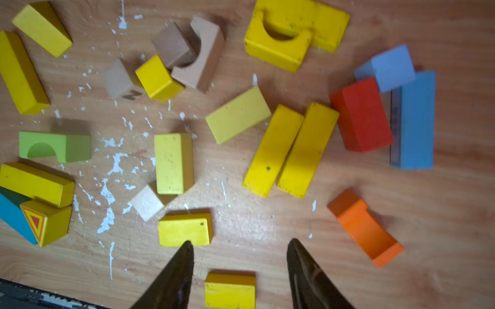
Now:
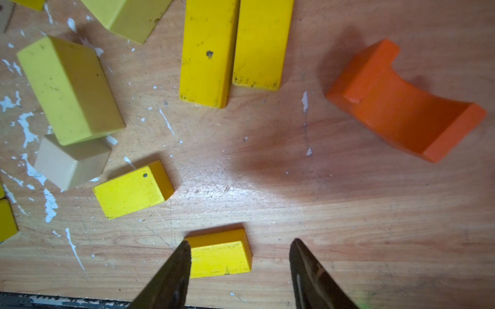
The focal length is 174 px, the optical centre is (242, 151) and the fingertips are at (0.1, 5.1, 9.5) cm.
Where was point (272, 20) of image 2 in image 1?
[307, 164]
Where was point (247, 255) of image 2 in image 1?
[255, 298]
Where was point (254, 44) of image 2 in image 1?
[294, 172]
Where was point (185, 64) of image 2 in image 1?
[252, 169]
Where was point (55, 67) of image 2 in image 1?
[176, 151]
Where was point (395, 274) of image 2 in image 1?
out of view
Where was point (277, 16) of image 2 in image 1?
[311, 163]
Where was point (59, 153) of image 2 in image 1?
[154, 198]
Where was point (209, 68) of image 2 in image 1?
[265, 175]
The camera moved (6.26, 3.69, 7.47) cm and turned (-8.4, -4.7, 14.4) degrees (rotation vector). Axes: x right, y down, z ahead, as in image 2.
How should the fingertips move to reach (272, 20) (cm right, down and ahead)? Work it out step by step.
In image 1: (307, 164)
Lens distortion: small, but non-square pixels can throw off triangulation
Estimated depth ≈ 9.9 cm
Right of the camera ≈ 1.7 cm
Down from the camera ≈ -7.0 cm
From the fingertips = (right, down, depth) − fingertips = (1.7, -7.0, 9.9) − (0.1, 5.1, 9.5) = (1.6, -12.1, 0.4) cm
Would closing now pinch that exact spot? no
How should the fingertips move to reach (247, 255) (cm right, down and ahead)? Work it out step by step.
In image 1: (255, 298)
Lens distortion: small
With the camera's turn undone = (255, 298) rotated by (8.4, 4.7, -14.4) degrees = (298, 252)
Parallax in x = 298 − 247 = 51 px
Pixels from centre = 298 − 242 = 56 px
Depth = (focal length × move right − pixels from centre × move ahead) ÷ parallax = (174 × 6.26 − 56 × 7.47) ÷ 51 = (1089.24 − 418.32) ÷ 51 = 670.92 ÷ 51 = 13.2 cm
Right of the camera ≈ 0.3 cm
Down from the camera ≈ 7.4 cm
From the fingertips = (right, down, depth) − fingertips = (0.3, 7.4, 13.2) − (0.1, 5.1, 9.5) = (0.2, 2.3, 3.7) cm
Would closing now pinch that exact spot? no
